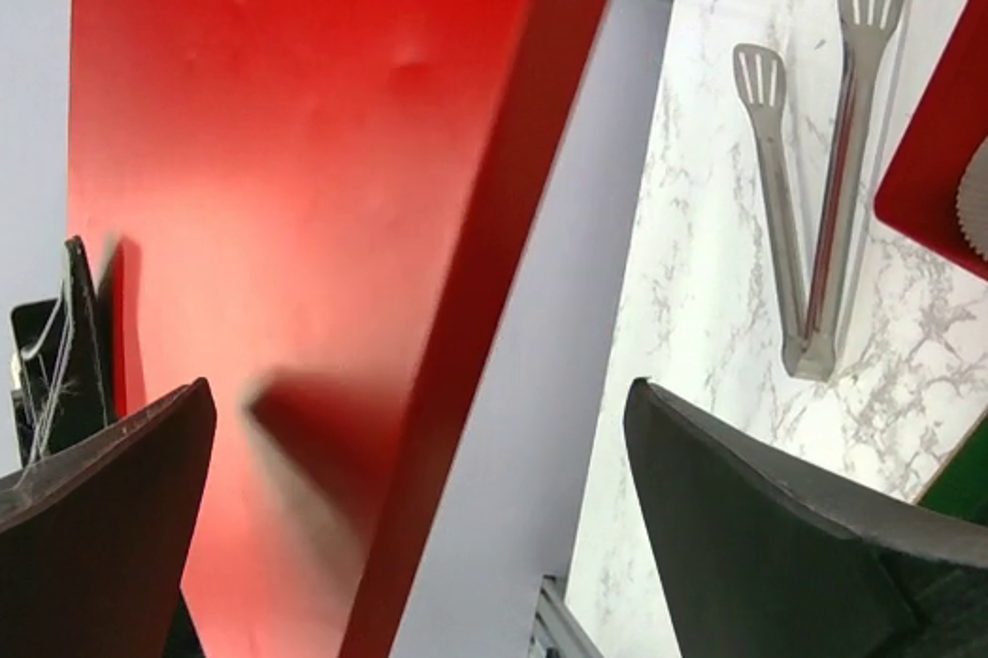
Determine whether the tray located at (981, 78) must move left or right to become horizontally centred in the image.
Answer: Left
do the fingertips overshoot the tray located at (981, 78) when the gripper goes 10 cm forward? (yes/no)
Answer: No
